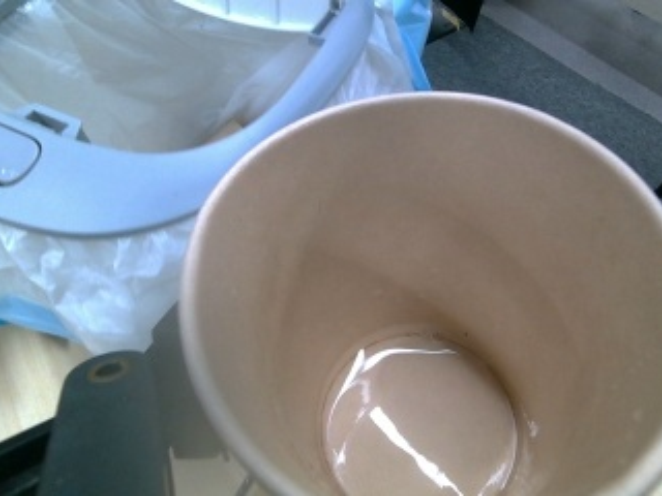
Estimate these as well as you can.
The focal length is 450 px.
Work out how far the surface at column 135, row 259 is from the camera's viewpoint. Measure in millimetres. Approx. 165 millimetres
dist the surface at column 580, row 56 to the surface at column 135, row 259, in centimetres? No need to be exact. Approx. 175 centimetres
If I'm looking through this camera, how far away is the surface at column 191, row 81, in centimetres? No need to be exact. Approx. 34 centimetres
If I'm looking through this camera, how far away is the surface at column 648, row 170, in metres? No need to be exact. Approx. 1.22 metres
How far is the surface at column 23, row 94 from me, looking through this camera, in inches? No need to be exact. Approx. 10 inches
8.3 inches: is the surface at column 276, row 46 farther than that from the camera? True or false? True
